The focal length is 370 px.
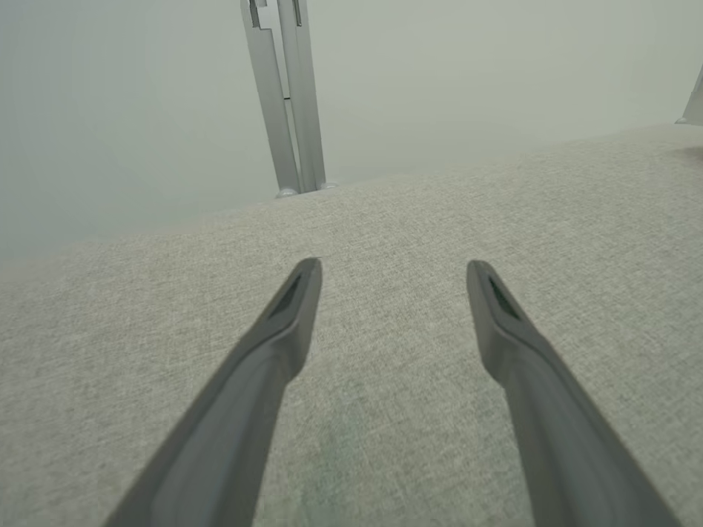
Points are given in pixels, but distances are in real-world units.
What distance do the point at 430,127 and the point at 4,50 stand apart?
0.561 m

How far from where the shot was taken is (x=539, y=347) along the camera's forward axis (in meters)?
0.072

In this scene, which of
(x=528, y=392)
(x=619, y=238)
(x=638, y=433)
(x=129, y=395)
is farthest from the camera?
(x=619, y=238)

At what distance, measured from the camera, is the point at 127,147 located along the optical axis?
49.1 centimetres

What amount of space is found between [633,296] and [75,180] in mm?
613

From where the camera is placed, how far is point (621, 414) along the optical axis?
0.377 feet

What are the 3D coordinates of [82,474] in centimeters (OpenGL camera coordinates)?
(-8.4, -6.6, -11.8)

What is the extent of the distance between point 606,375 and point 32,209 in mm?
645

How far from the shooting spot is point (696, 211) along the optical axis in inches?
8.48

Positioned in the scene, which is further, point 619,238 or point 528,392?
point 619,238

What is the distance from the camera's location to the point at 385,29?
0.498 metres

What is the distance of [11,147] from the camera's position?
451 millimetres

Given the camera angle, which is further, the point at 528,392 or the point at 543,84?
the point at 543,84

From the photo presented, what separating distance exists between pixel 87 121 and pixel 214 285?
1.377 feet

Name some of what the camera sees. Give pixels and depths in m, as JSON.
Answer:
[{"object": "grey metal post", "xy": [276, 95], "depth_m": 0.513}]

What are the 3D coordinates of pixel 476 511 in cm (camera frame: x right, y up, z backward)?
(3.5, -7.0, -9.9)

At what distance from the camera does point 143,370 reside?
5.88 inches

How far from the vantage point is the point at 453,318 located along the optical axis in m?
0.156
